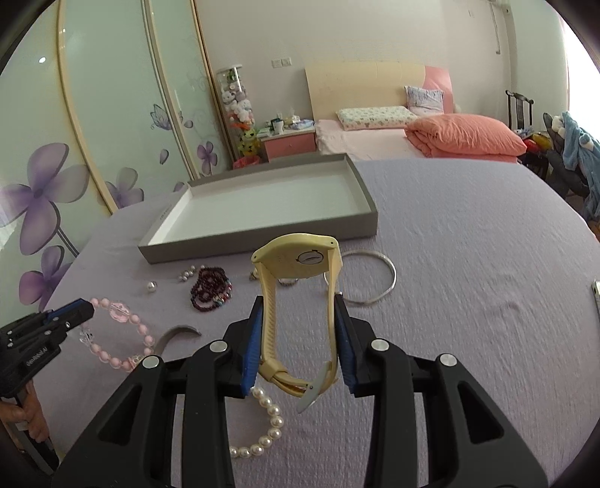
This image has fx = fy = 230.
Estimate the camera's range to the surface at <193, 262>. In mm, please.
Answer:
284 mm
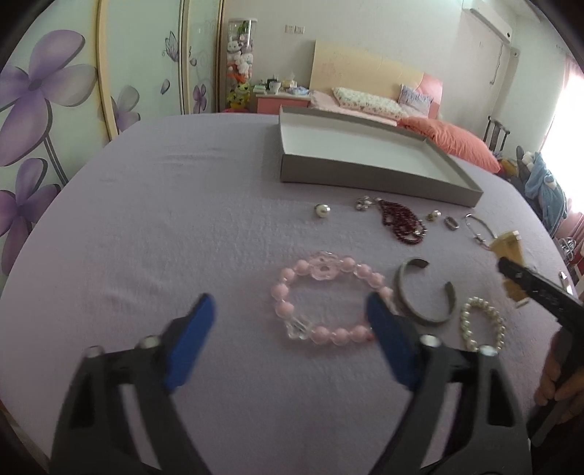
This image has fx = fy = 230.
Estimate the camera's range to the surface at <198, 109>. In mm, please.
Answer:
1406 mm
